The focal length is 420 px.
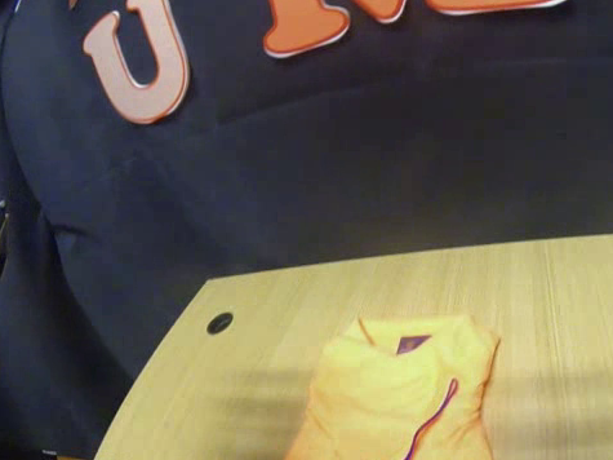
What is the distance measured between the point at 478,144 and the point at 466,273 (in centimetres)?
20.7

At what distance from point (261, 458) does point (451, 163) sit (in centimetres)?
45.9

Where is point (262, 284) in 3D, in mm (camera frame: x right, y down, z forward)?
(-84, 109, 766)

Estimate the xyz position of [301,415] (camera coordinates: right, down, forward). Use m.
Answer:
(-0.019, 0.223, 0.418)

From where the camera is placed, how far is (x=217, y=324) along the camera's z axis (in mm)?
700

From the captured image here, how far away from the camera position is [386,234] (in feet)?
2.108

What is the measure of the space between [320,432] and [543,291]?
328 millimetres

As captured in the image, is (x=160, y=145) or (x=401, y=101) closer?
(x=401, y=101)

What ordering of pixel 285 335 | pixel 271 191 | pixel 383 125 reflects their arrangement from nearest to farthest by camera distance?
pixel 383 125
pixel 285 335
pixel 271 191

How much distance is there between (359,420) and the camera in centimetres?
35.6

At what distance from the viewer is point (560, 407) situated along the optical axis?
0.912 feet

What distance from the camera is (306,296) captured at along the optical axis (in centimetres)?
66.3

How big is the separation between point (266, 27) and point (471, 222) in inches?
16.90

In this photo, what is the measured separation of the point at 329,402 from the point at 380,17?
18.72 inches

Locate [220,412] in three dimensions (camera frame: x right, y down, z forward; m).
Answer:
(-0.130, 0.246, 0.482)

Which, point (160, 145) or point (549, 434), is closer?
point (549, 434)

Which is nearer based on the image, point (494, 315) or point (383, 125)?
point (494, 315)

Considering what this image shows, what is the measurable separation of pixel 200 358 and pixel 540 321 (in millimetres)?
506

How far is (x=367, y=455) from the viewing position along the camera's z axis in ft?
1.017

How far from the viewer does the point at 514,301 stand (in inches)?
17.59

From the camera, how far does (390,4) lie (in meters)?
0.400

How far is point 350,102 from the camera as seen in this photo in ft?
1.671

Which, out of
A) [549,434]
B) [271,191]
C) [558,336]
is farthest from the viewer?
[271,191]
